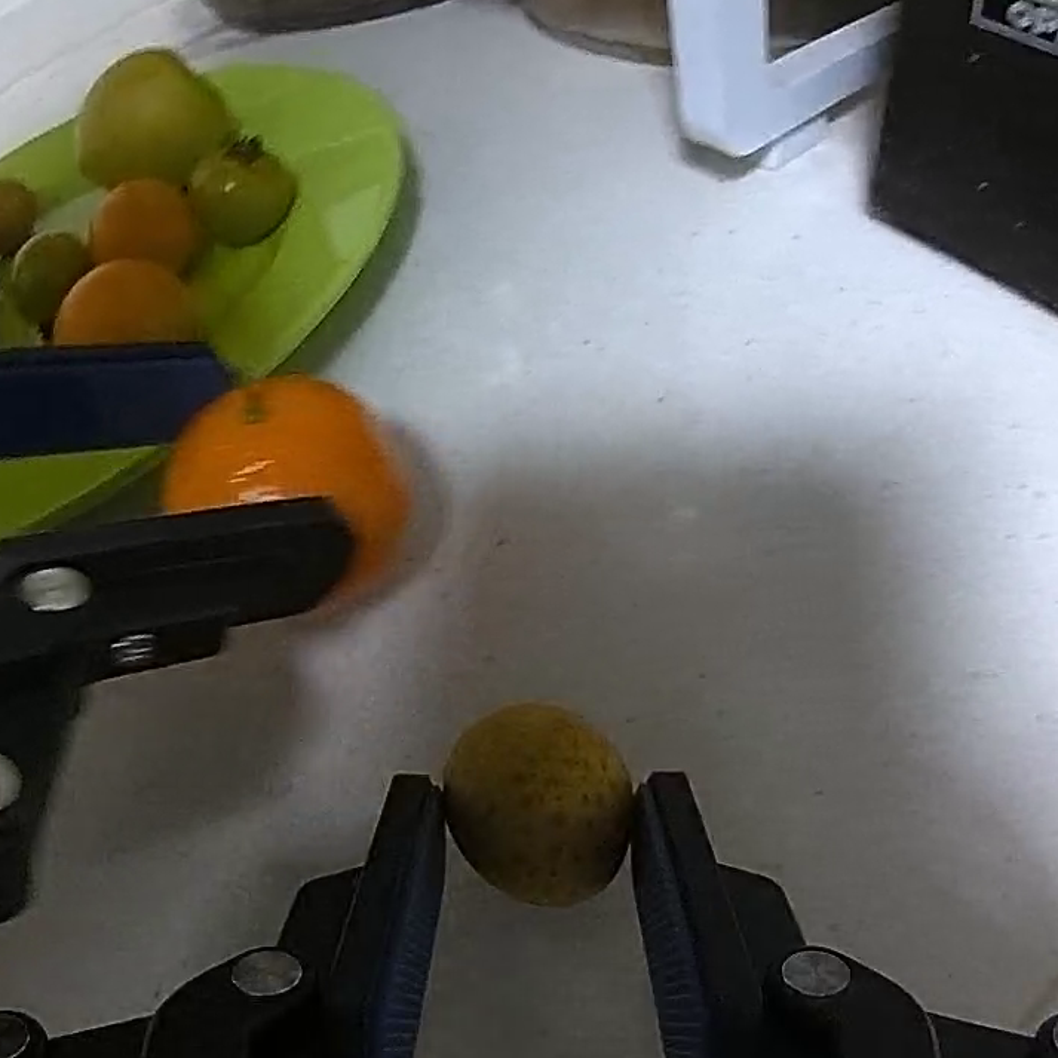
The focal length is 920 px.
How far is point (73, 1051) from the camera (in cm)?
6.8
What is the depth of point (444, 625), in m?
0.166
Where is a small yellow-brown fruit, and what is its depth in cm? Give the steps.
Position in the image: (540, 825)
Edge pixels: (495, 889), (581, 717)
Span in pixels = √((581 − 495)² + (889 − 717)²) = 192 px
True span ≈ 2.5 cm
Distance from the camera = focal length × true span ÷ span in pixels = 920 × 2.5 ÷ 192 = 12.0 cm
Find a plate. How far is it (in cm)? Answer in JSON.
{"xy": [347, 158], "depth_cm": 23.7}
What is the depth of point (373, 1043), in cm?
7.2
